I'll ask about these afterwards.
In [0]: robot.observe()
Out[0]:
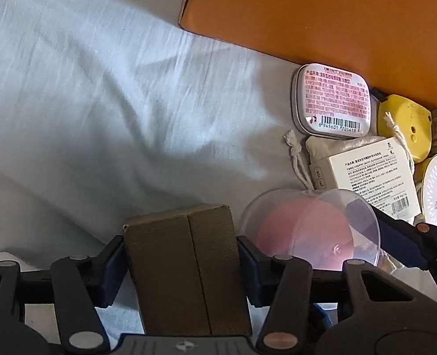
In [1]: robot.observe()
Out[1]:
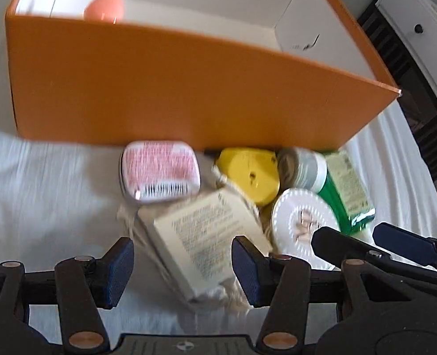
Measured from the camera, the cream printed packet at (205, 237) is 20.9cm away.
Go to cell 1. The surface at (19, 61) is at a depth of 14.5cm.
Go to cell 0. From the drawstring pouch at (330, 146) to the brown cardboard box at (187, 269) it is 11.7cm.
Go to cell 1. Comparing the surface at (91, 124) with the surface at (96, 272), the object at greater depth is the surface at (91, 124).
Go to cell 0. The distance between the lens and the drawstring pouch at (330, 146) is 18.8cm.
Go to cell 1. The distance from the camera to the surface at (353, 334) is 6.2cm.
